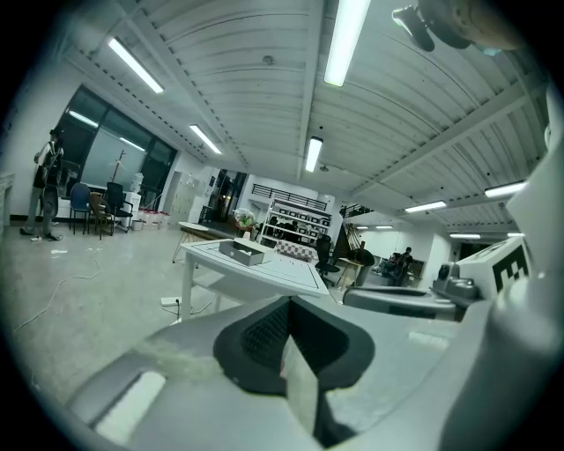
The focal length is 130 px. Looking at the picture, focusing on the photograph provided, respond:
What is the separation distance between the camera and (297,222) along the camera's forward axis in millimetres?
3746

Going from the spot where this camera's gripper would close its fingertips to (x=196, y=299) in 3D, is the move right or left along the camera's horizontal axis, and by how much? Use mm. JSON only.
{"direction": "left", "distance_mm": 947}

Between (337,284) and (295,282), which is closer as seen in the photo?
(295,282)

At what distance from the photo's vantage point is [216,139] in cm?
276.9

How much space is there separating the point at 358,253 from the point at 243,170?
4.131 m

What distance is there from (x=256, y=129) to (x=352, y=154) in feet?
6.434

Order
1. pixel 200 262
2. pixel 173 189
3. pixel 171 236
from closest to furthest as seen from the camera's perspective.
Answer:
1. pixel 200 262
2. pixel 171 236
3. pixel 173 189

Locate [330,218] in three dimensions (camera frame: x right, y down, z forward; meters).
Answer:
(1.328, -0.225, 3.712)

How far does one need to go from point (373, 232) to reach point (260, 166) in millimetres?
4741

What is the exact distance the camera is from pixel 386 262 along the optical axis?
4.050 metres

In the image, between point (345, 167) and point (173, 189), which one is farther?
point (173, 189)

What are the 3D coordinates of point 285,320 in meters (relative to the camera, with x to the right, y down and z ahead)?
(0.002, 0.072, 0.090)

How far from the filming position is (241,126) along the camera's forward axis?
228.8 cm

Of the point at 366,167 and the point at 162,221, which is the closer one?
the point at 366,167

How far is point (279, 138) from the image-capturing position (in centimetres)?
246.4

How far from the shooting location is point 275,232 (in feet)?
12.390

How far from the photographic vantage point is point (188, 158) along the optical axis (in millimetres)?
3479

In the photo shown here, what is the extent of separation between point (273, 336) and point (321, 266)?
294.4 centimetres

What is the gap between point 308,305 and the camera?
0.276 ft

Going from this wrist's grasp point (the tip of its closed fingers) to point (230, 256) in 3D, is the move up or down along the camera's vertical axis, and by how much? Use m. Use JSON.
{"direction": "down", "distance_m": 0.104}

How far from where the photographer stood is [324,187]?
3.933 meters

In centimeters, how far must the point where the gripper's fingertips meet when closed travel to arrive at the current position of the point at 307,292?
51.2

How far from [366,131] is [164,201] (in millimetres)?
5249

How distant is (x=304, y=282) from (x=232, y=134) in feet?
11.115

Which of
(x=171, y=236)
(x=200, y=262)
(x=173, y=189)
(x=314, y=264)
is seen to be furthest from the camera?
(x=173, y=189)

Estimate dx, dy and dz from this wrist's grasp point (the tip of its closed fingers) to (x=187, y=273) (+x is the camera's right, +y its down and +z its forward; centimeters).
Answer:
(-51.8, 19.5, 48.0)

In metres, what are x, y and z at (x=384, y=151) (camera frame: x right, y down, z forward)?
(1.777, -1.324, 1.832)
